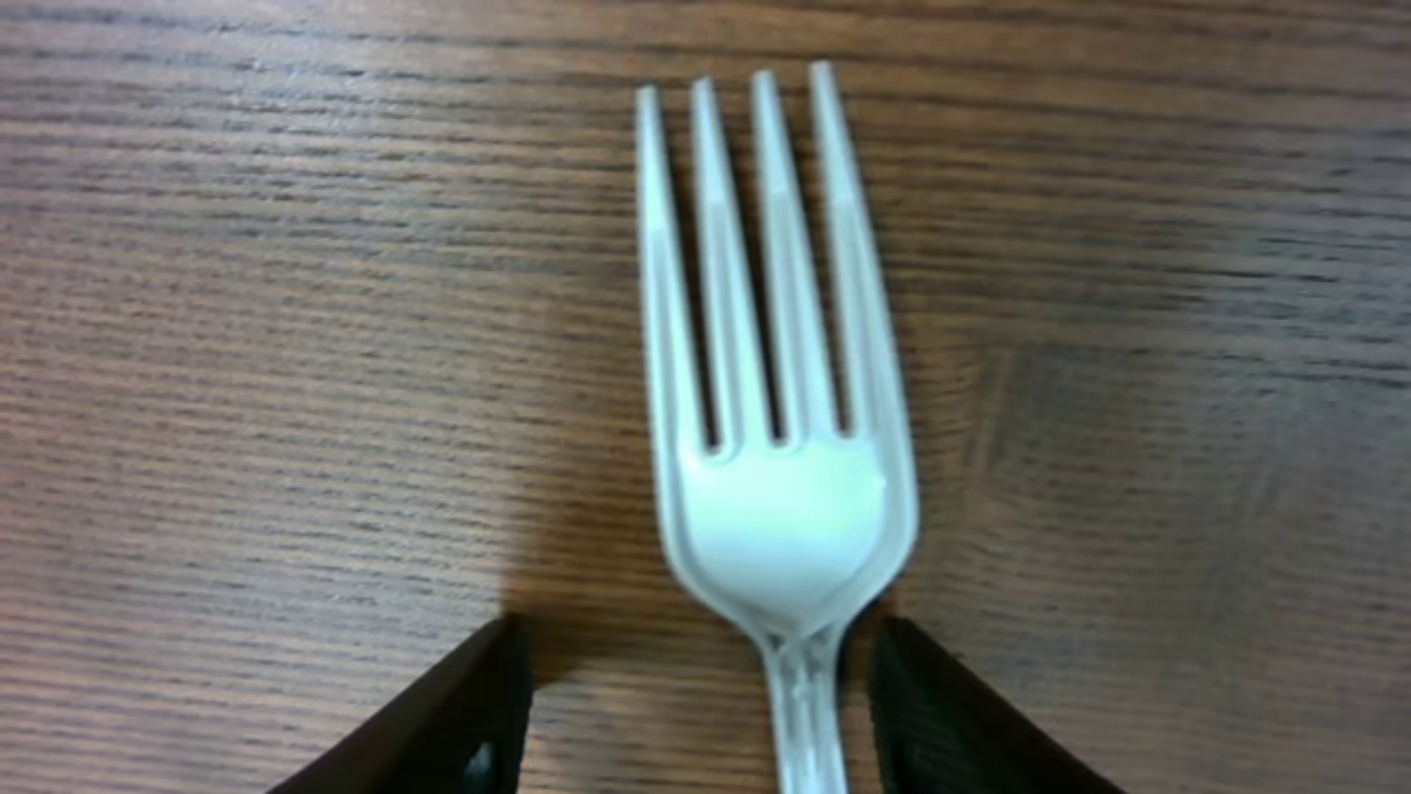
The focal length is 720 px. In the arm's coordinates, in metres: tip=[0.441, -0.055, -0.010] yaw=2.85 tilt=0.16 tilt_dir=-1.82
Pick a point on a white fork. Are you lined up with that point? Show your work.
White fork: pixel (785, 508)
Going straight down, the gripper lands at: (699, 640)
Offset right in the image ~ 0.011 m
Offset up in the image ~ 0.022 m
Image right, in the arm's axes = (cos(yaw), sin(yaw)) = (cos(2.85), sin(2.85)) = (-0.958, 0.287)
Image up, in the arm's axes = (-sin(yaw), cos(yaw)) = (-0.287, -0.958)
Move = offset right * image right + offset up * image up = 0.011 * (-0.958, 0.287) + 0.022 * (-0.287, -0.958) = (-0.017, -0.018) m
Goal = tip + move = (0.441, -0.055) + (-0.017, -0.018) = (0.424, -0.073) m
Length of the move = sqrt((-0.017)**2 + (-0.018)**2) = 0.025 m
Lined up (within 0.02 m)? 0.025 >= 0.02, so no
